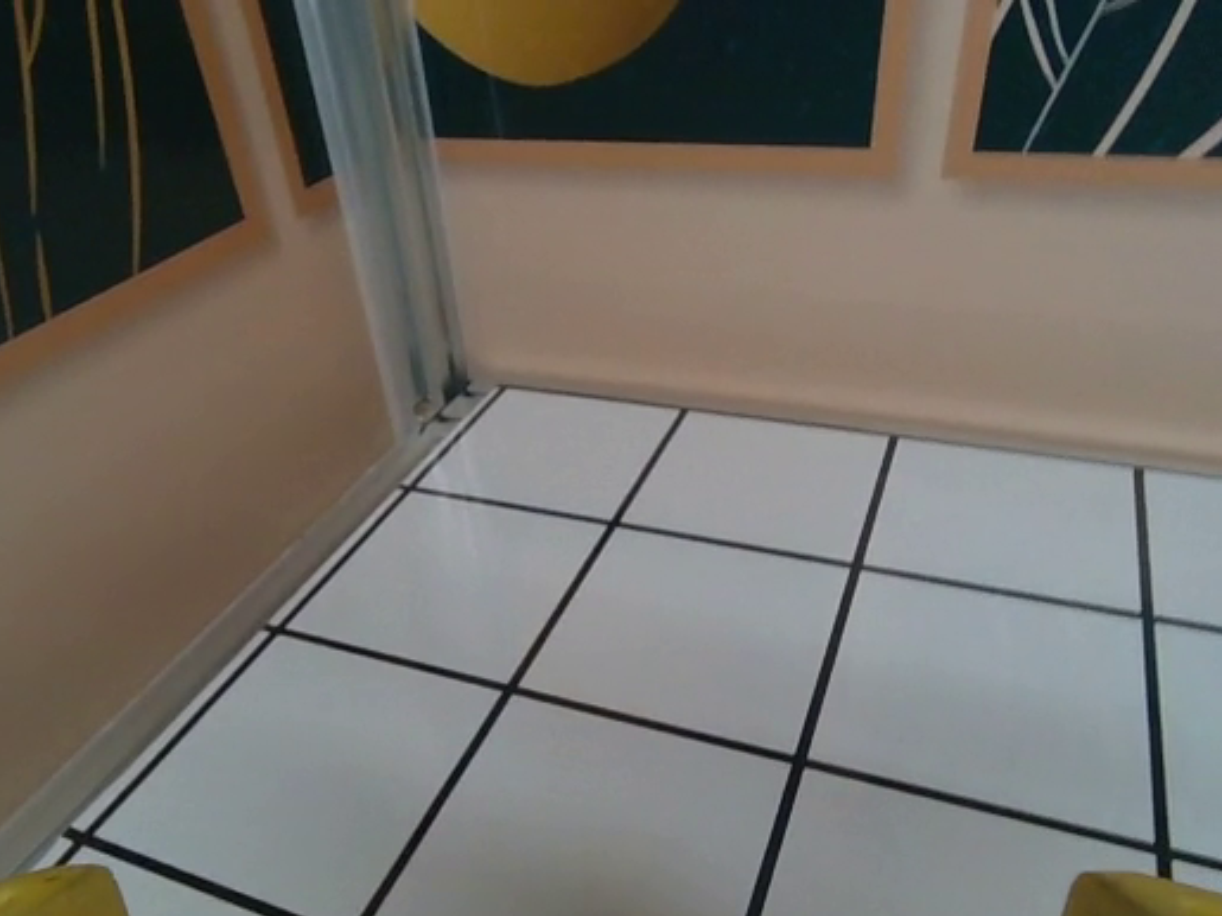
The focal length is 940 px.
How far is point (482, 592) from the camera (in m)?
0.366
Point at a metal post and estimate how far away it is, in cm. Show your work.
Pixel: (390, 202)
Endpoints: (346, 220), (436, 200)
Size in pixels = √((436 − 346)² + (220 − 200)²) = 92 px
Real size ≈ 4.9 cm
Depth = focal length × real size ÷ size in pixels = 940 × 4.9 ÷ 92 = 50.1 cm
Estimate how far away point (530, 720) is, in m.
0.312
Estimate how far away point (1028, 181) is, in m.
0.386
